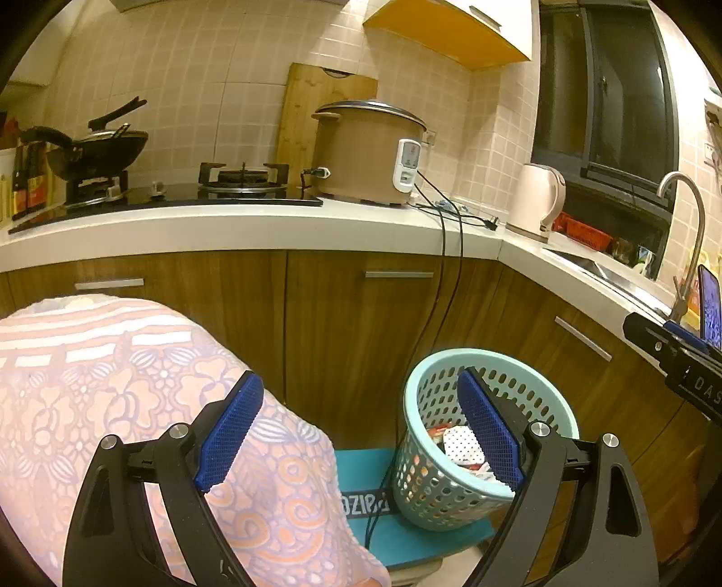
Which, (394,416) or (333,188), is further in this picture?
(394,416)

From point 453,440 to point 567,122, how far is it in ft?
4.57

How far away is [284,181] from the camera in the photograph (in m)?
0.63

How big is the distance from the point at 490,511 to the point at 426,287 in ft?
1.37

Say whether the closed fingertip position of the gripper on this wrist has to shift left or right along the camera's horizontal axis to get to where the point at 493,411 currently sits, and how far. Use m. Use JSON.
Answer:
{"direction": "right", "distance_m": 0.046}

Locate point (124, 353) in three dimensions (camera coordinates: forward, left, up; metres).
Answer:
(0.198, 0.235, -0.053)

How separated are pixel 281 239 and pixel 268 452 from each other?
0.28 metres

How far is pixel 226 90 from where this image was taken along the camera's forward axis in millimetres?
628

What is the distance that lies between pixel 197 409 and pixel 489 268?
0.60 meters

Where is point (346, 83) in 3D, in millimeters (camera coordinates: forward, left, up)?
(739, 50, 738)

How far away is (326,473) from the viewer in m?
0.20

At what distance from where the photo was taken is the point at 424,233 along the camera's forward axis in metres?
0.46

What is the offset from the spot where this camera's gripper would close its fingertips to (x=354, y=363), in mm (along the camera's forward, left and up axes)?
(432, 14, -96)

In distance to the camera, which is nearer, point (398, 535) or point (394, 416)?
point (398, 535)

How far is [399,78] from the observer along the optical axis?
79.9cm

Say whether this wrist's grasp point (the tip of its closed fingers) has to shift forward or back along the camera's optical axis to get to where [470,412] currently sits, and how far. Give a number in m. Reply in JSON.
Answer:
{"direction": "back", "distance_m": 0.033}

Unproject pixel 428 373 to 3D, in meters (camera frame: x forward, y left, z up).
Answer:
(0.388, -0.099, -0.108)

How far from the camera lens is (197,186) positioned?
54.8cm

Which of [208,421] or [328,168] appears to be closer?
[208,421]

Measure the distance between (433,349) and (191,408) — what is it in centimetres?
55.1

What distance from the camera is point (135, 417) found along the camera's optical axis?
155mm

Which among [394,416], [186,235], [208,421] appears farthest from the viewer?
[394,416]

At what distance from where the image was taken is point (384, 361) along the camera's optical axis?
592 millimetres

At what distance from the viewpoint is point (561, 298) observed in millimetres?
427

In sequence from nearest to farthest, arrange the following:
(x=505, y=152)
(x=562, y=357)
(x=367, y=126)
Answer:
(x=562, y=357) < (x=367, y=126) < (x=505, y=152)

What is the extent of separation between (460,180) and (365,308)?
876 millimetres

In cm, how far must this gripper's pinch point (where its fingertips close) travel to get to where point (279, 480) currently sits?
11.2
